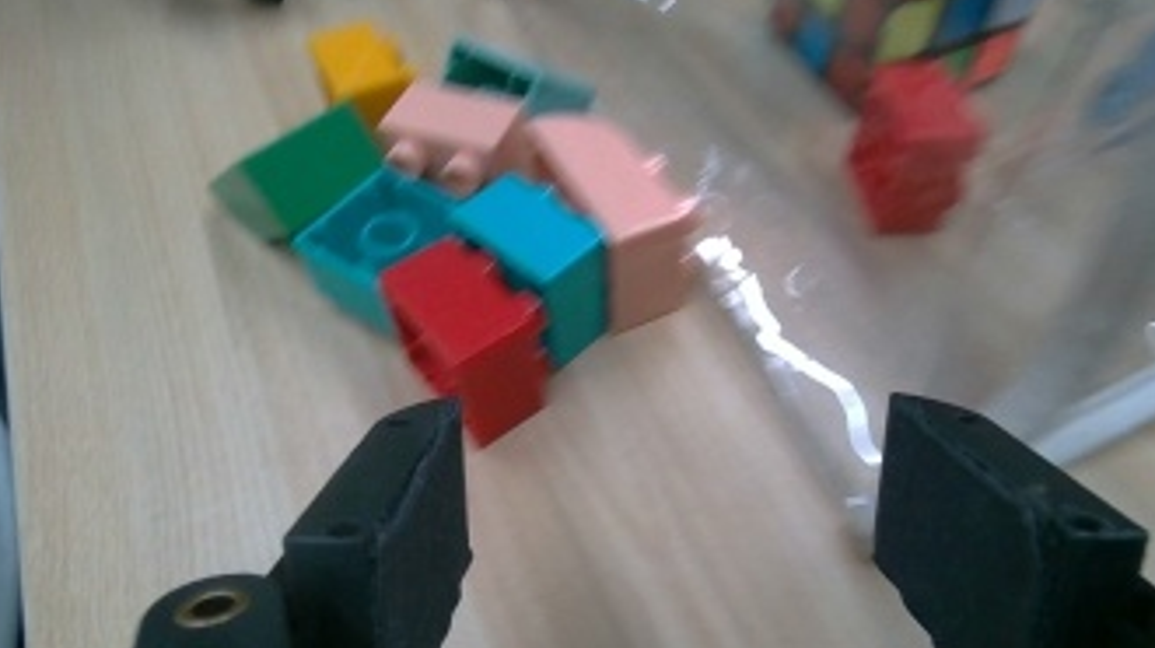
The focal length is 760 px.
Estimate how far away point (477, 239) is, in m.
0.17
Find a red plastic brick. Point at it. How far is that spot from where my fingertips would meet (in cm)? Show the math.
Where the fingertips would meet: at (668, 441), depth ≈ 11.2 cm
Red plastic brick: at (467, 331), depth ≈ 15.2 cm
Forward = object depth − fingertip depth = 15.2 − 11.2 = 4.0 cm
Right of the fingertips ≈ -3.7 cm
Down from the fingertips ≈ -2.0 cm
Straight-line distance = √(forward² + right² + down²) = √(4.0² + (-3.7)² + (-2.0)²) = 5.8 cm
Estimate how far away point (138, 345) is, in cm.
19.1
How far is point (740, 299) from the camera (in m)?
0.20
